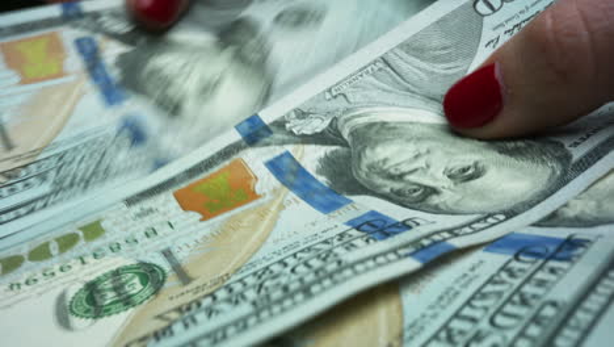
**I want to know how far the green seal @ [117, 291] is from the camera.**
It's 12.1 centimetres away.

**I want to know how far the spot at [176, 83] is from the camera.**
It's 17.2 centimetres away.

**I want to know how far the spot at [394, 262] is from the camera.**
It's 11.1 centimetres away.

